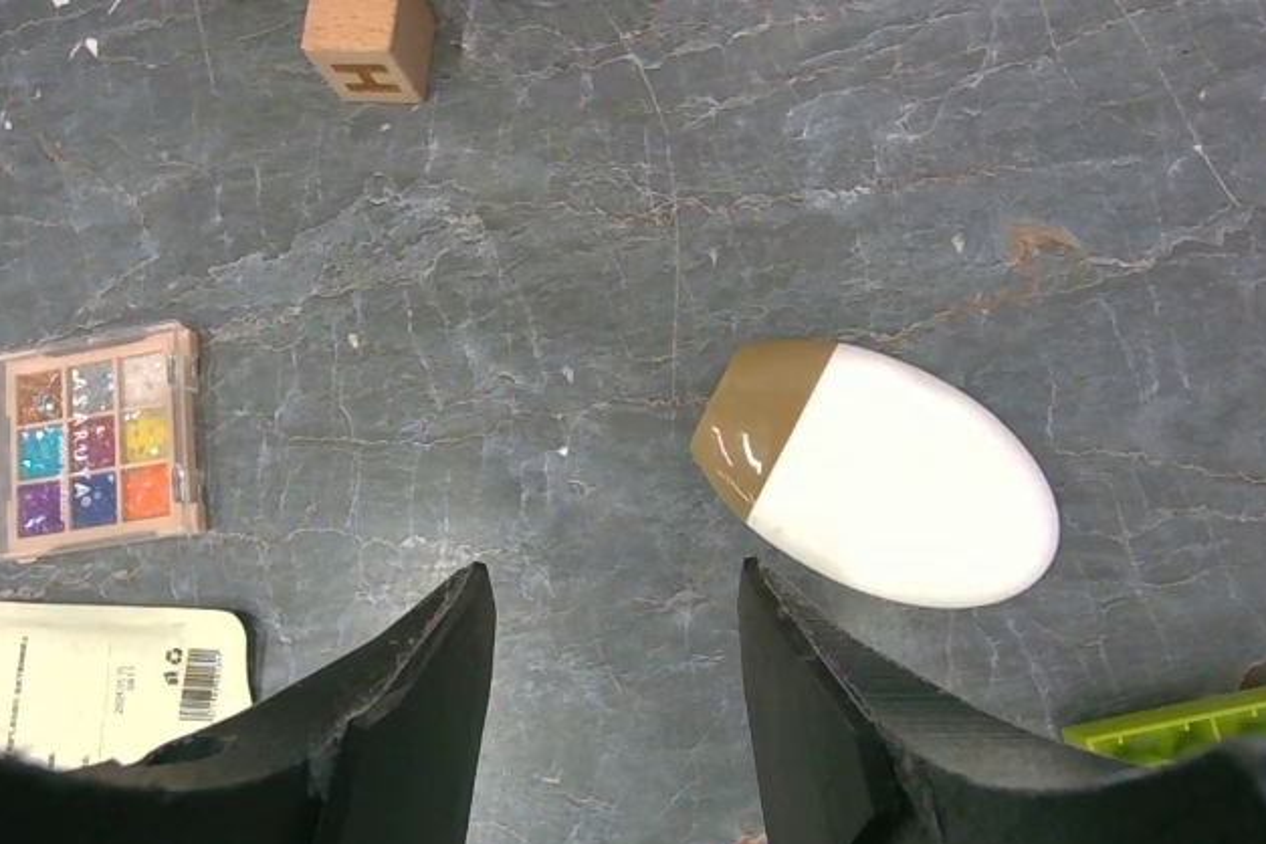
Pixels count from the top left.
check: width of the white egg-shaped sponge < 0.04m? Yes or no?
No
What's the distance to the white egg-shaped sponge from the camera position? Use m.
0.230
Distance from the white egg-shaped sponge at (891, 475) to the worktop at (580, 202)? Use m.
0.131
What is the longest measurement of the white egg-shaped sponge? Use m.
0.100
